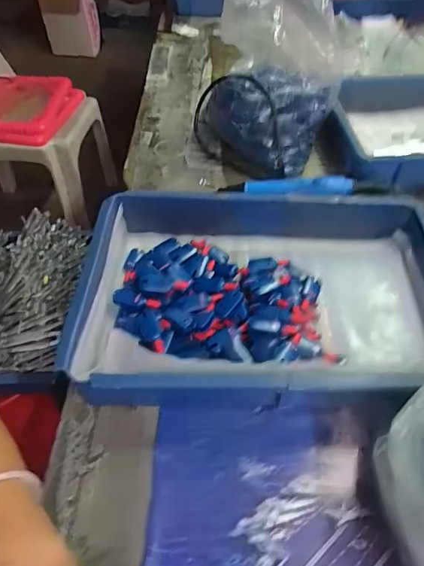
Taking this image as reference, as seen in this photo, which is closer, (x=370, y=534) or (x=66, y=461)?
(x=370, y=534)

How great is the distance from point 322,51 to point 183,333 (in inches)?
22.53

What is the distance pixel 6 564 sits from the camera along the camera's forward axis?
0.992ft

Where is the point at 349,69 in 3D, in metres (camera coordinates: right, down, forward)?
(0.315, -0.485, 0.948)

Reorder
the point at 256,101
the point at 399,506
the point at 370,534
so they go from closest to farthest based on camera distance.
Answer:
the point at 399,506, the point at 370,534, the point at 256,101

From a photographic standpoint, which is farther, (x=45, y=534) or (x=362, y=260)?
(x=362, y=260)

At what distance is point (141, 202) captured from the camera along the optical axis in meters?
0.590

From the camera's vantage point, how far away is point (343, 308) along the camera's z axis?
1.794ft

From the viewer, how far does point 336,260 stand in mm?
599

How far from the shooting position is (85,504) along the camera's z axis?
413mm

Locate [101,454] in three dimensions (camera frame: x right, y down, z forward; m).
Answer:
(-0.107, 0.167, 0.443)

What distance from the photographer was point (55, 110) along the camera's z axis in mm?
1389

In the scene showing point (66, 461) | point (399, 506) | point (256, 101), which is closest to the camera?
point (399, 506)

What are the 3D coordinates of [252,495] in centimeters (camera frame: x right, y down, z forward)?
(4.0, 19.7, 41.4)

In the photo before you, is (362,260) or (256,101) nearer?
(362,260)

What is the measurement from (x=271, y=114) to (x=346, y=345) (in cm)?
39.3

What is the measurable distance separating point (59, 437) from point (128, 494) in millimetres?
95

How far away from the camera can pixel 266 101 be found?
683mm

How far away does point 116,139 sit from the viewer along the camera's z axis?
154.7 centimetres

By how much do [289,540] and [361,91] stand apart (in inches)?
30.79

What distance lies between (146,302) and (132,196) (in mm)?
154

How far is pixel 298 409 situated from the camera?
0.471 metres

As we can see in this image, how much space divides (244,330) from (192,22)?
1099 millimetres
